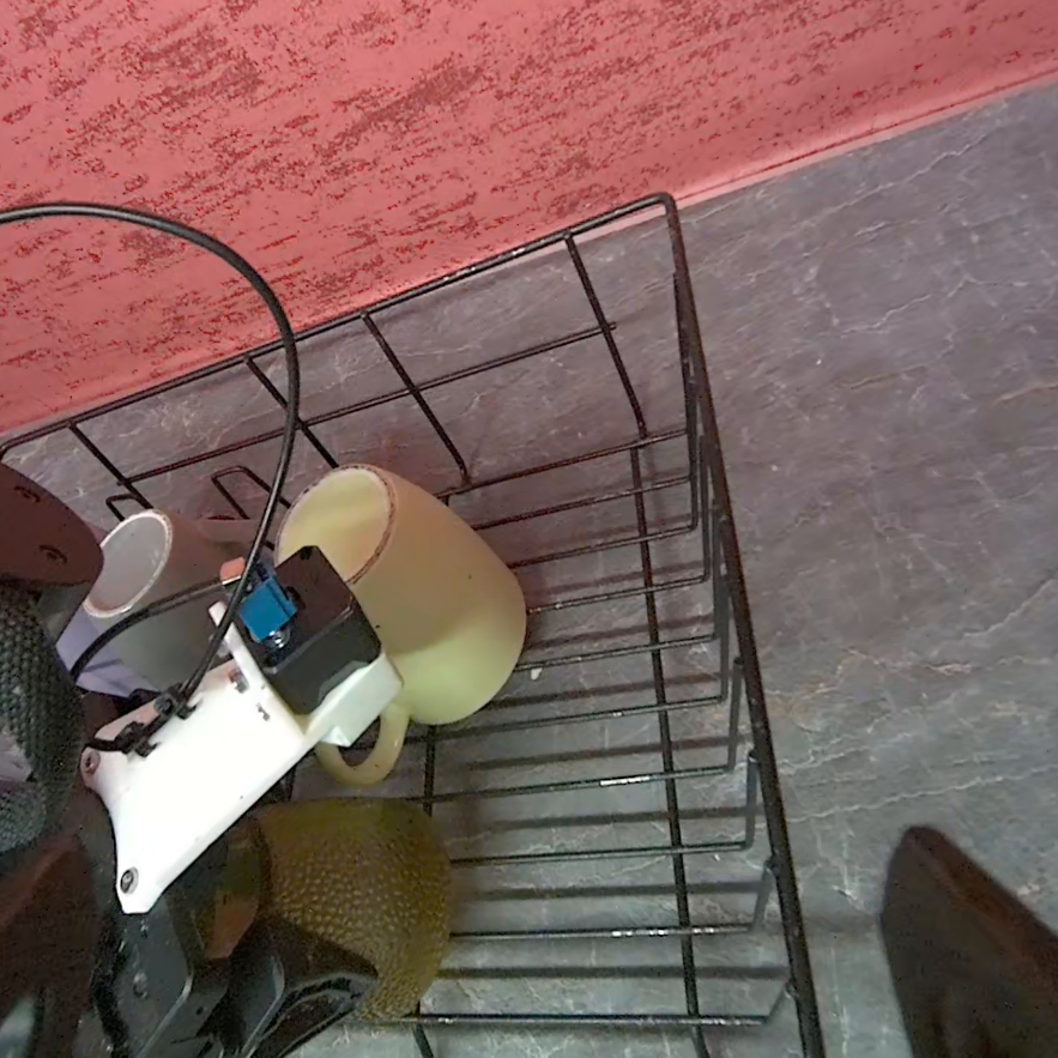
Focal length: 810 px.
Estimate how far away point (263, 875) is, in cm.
26.9
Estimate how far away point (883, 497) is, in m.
0.37
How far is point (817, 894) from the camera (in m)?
0.30
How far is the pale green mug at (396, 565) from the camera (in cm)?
34.7
